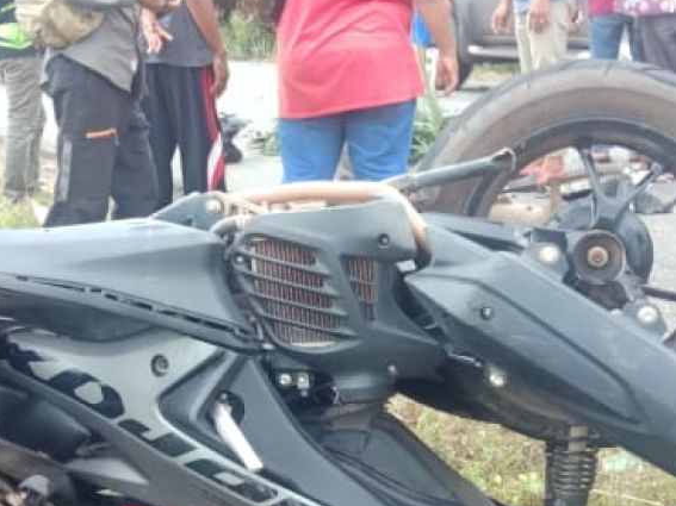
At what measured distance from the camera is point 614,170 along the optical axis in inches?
103

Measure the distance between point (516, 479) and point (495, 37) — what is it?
7558 millimetres

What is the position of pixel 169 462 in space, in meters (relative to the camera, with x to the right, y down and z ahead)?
(-0.26, 0.32, 1.83)

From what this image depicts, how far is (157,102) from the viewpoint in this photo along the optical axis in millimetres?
5295

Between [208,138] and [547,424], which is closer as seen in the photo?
[547,424]

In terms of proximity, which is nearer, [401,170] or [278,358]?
[278,358]

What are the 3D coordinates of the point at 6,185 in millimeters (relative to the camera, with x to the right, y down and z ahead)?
(-1810, -371, 6561)

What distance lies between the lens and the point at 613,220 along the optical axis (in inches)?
96.5

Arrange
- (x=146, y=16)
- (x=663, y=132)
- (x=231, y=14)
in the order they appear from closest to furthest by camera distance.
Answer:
(x=663, y=132), (x=146, y=16), (x=231, y=14)

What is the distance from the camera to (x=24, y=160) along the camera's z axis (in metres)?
6.46

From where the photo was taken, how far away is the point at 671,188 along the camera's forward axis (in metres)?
2.79

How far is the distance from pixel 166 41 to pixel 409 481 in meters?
3.43

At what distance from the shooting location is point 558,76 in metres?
2.61

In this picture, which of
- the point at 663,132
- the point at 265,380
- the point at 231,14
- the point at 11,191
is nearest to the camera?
the point at 265,380

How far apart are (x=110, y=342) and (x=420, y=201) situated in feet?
3.26

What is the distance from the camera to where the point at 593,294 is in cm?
236

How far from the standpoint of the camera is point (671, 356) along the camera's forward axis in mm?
2004

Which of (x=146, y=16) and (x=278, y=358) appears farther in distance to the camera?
(x=146, y=16)

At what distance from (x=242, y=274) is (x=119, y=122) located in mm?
2593

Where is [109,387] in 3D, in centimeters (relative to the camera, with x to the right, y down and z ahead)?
(-36, 21, 186)

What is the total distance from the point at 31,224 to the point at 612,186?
3.68 meters

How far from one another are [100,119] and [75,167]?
0.20 meters

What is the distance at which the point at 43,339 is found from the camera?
190cm
